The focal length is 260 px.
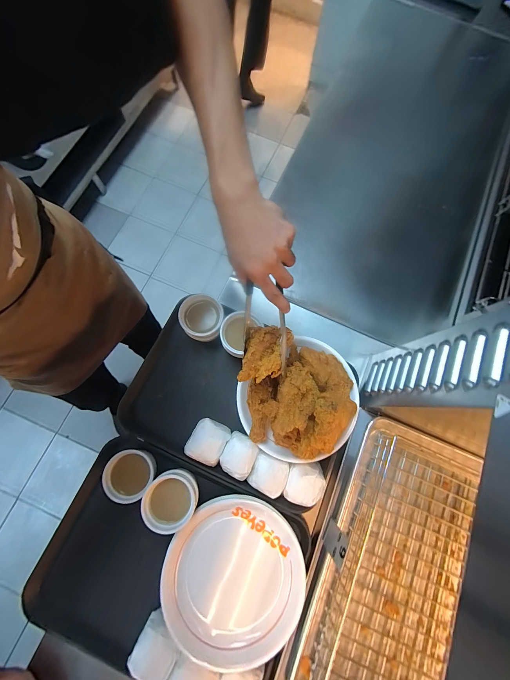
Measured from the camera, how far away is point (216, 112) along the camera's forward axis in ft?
0.944

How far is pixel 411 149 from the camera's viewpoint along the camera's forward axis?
3.880 ft

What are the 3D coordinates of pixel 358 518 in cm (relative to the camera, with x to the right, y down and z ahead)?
(17.2, 29.7, 44.1)

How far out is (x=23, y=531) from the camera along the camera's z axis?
1.104 meters

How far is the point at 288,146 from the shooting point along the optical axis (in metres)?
1.634

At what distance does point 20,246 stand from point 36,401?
1313 millimetres

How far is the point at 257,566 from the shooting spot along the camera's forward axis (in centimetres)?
44.7

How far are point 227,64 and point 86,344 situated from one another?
1.929 feet

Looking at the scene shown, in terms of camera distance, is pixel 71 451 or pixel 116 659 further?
pixel 71 451

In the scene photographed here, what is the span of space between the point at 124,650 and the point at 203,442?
0.326 m

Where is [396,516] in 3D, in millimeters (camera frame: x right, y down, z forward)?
(244, 303, 454)

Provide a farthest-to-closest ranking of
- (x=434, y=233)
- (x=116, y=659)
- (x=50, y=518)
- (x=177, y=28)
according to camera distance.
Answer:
(x=50, y=518) > (x=434, y=233) > (x=116, y=659) > (x=177, y=28)

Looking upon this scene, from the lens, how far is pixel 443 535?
0.453 m

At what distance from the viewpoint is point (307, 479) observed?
1.467 ft

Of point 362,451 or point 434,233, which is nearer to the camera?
point 362,451

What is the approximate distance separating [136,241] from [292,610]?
1.601m

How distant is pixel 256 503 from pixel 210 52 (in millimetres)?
599

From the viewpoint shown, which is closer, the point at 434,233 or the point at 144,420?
the point at 144,420

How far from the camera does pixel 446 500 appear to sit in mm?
467

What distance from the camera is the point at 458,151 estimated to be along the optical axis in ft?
3.572

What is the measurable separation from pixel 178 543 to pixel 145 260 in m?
1.362

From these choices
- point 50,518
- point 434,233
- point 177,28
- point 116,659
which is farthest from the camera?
point 50,518

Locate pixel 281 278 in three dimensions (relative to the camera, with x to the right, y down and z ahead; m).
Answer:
(0.034, -0.079, 0.341)
